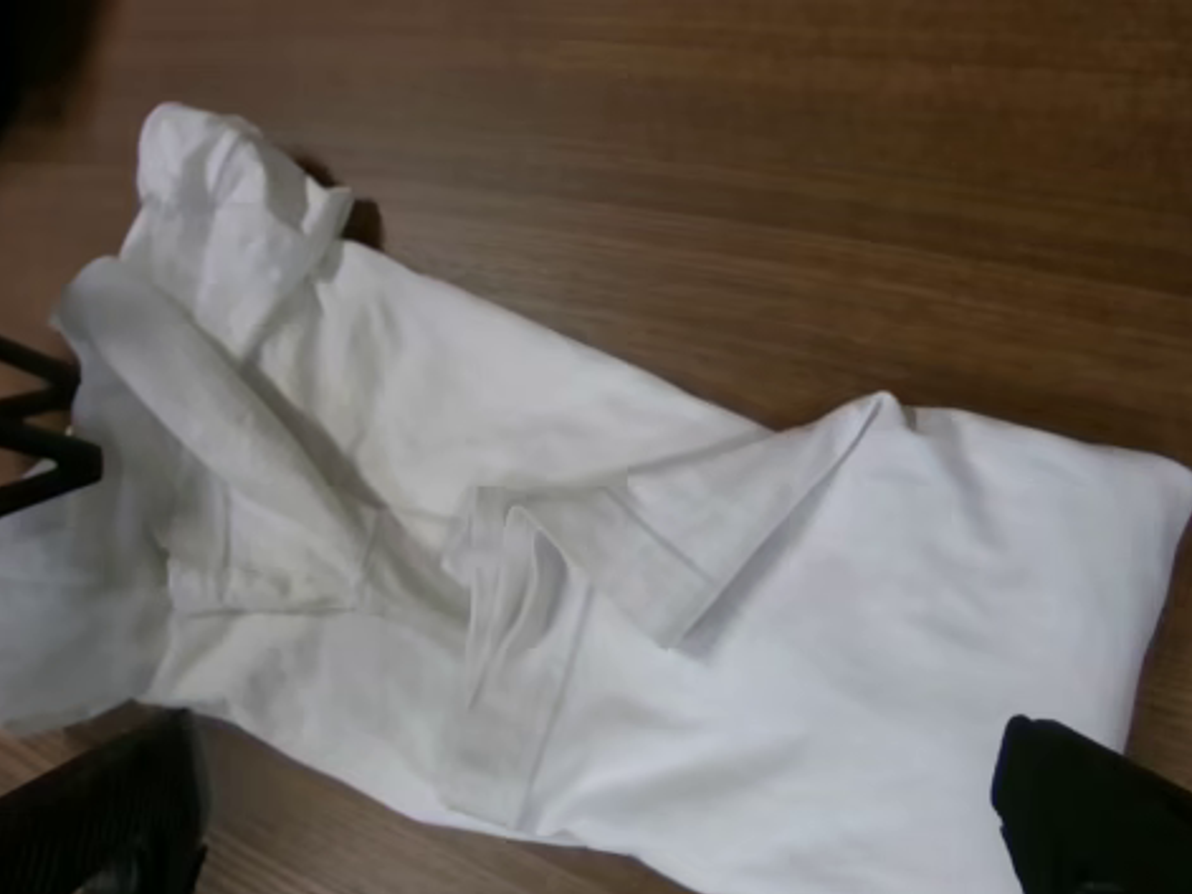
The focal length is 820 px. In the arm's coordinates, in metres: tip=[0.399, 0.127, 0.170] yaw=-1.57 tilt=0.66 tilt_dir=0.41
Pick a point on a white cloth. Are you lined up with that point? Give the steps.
White cloth: pixel (654, 631)
Going straight down, the gripper lands at: (781, 657)
Gap right in the picture ≈ -0.037 m
Gap up in the picture ≈ 0.007 m
Picture right, in the arm's axes = (cos(yaw), sin(yaw)) = (cos(-1.57), sin(-1.57)) = (0.001, -1.000)
Picture up, in the arm's axes = (-sin(yaw), cos(yaw)) = (1.000, 0.001)
Move = gap right × picture right + gap up × picture up = -0.037 × (0.001, -1.000) + 0.007 × (1.000, 0.001) = (0.007, 0.037) m
Goal = tip + move = (0.399, 0.127) + (0.007, 0.037) = (0.406, 0.164) m
Distance to move = √(0.007² + 0.037²) = 0.038 m
Lined up (within 0.02 m)? 0.038 ≥ 0.02, so no
